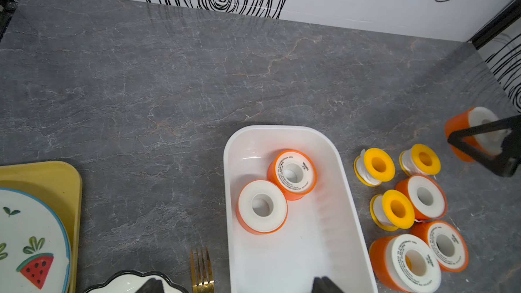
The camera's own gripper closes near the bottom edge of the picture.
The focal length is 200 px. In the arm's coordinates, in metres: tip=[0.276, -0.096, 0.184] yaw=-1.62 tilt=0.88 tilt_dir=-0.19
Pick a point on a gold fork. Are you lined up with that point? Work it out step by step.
Gold fork: at (202, 281)
Going straight down, the gripper lands at: (213, 271)
Gap right in the image ≈ -0.014 m
Gap up in the image ≈ -0.011 m
Image right, in the arm's axes = (cos(yaw), sin(yaw)) = (cos(-1.62), sin(-1.62)) = (-0.049, -0.999)
Image up, in the arm's axes = (-sin(yaw), cos(yaw)) = (0.999, -0.049)
Move = gap right * image right + gap up * image up = -0.014 * (-0.049, -0.999) + (-0.011) * (0.999, -0.049) = (-0.010, 0.015) m
Goal = tip + move = (0.276, -0.096) + (-0.010, 0.015) = (0.266, -0.081) m
Distance to move = sqrt((-0.010)^2 + 0.015^2) = 0.018 m
Lined up (within 0.02 m)? 0.018 < 0.02, so yes
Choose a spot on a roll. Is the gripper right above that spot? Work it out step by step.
Roll: at (443, 239)
Going straight down, the gripper lands at: (213, 271)
Gap right in the image ≈ 0.357 m
Gap up in the image ≈ 0.042 m
Image right, in the arm's axes = (cos(yaw), sin(yaw)) = (cos(-1.62), sin(-1.62)) = (-0.049, -0.999)
Image up, in the arm's axes = (-sin(yaw), cos(yaw)) = (0.999, -0.049)
Move = gap right * image right + gap up * image up = 0.357 * (-0.049, -0.999) + 0.042 * (0.999, -0.049) = (0.024, -0.359) m
Goal = tip + move = (0.276, -0.096) + (0.024, -0.359) = (0.300, -0.455) m
Distance to move = sqrt(0.024^2 + (-0.359)^2) = 0.360 m
Lined up (within 0.02 m)? 0.360 >= 0.02, so no
